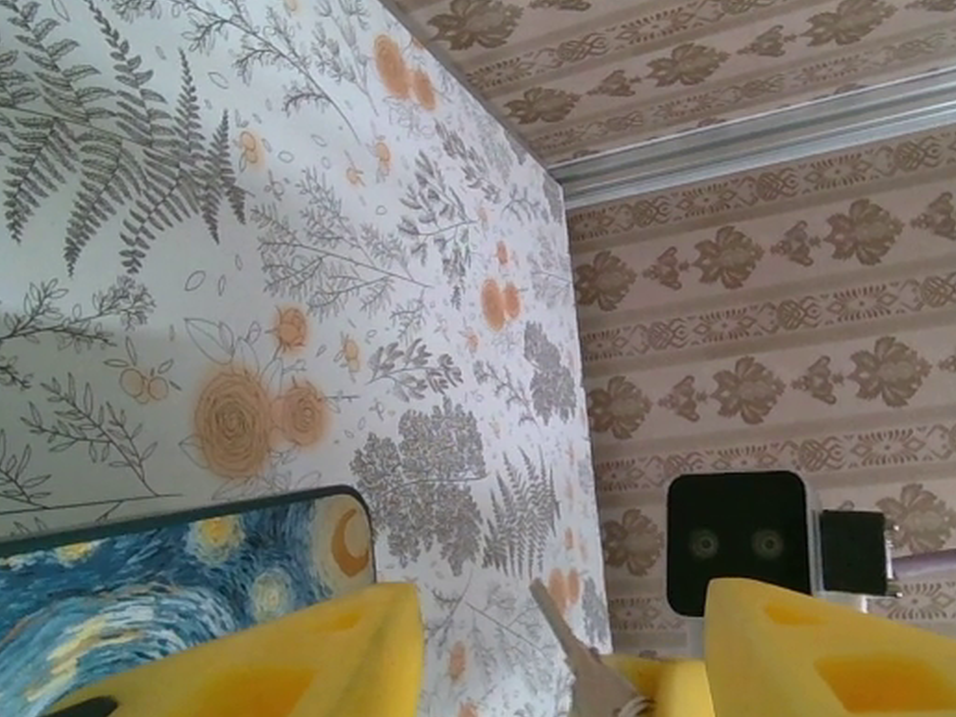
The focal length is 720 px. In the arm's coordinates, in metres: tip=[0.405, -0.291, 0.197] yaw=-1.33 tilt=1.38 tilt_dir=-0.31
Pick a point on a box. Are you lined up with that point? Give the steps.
Box: pixel (121, 578)
Where the gripper would land if lowered straight down: (9, 656)
Error right in the picture: about 0.017 m
Error up in the picture: about 0.016 m
Picture right, in the arm's axes = (cos(yaw), sin(yaw)) = (cos(-1.33), sin(-1.33)) = (0.238, -0.971)
Picture up, in the arm's axes = (-sin(yaw), cos(yaw)) = (0.971, 0.238)
Move = error right * picture right + error up * picture up = 0.017 * (0.238, -0.971) + 0.016 * (0.971, 0.238) = (0.020, -0.013) m
Target = tip + move = (0.405, -0.291) + (0.020, -0.013) = (0.425, -0.304) m
Length of the move = sqrt(0.020^2 + (-0.013)^2) = 0.024 m
Lined up (within 0.02 m)? 0.024 >= 0.02, so no
